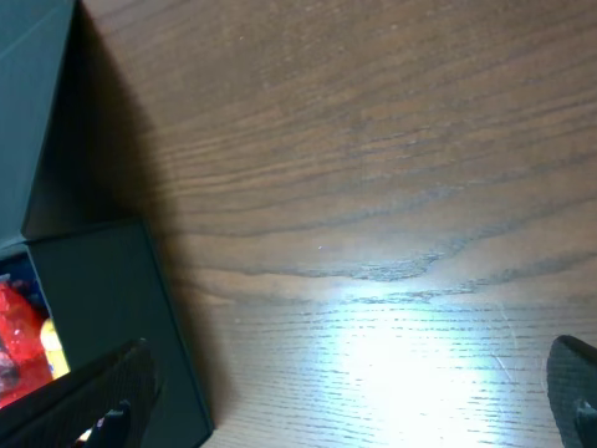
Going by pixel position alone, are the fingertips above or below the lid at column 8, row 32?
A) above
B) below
B)
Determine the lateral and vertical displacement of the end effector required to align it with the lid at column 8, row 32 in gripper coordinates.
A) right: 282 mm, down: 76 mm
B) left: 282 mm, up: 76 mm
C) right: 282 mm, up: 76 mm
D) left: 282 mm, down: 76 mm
B)
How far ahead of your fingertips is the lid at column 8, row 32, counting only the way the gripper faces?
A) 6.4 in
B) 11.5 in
B)
